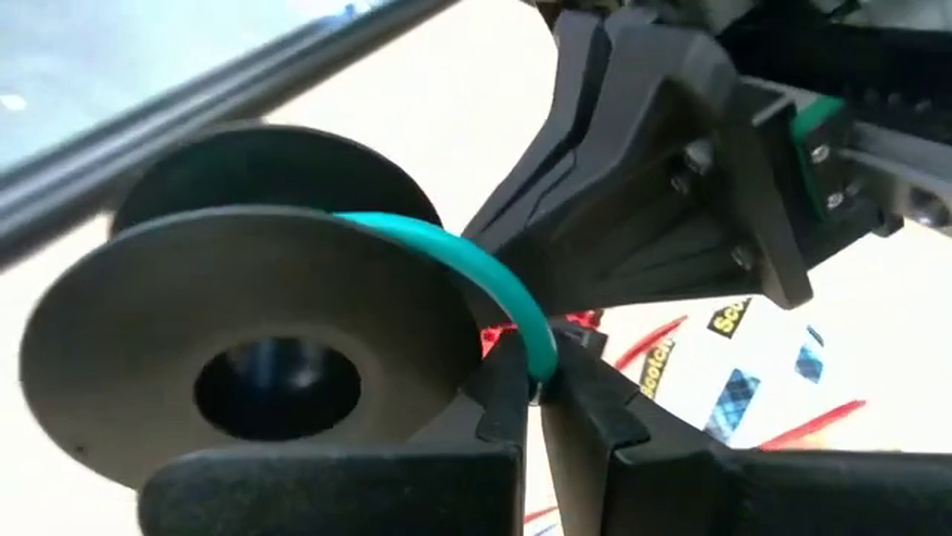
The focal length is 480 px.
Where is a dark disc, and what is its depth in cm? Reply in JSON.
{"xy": [243, 304], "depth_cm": 7.5}
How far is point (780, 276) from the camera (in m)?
0.085
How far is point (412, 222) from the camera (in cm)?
7.9
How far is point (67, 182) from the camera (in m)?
0.262
